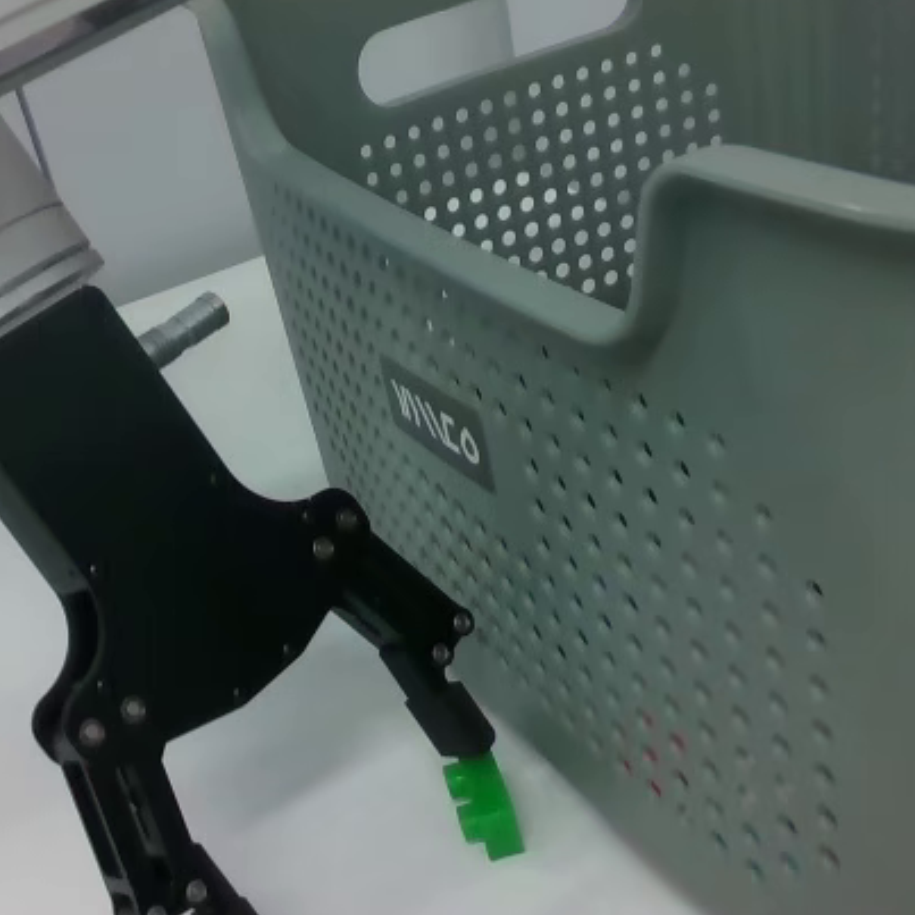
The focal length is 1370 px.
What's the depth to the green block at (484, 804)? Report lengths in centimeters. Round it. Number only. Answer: 35
